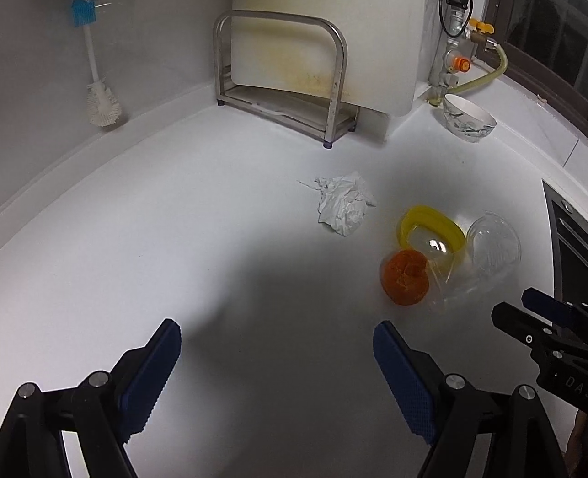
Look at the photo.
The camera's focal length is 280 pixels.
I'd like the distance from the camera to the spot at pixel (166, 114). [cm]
35.8 cm
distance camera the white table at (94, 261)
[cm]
21.9 cm
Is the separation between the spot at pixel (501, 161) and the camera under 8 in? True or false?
False
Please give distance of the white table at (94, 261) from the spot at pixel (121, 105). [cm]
21.8 cm
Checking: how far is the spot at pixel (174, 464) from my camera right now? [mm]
129 mm
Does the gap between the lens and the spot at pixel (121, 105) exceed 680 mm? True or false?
False
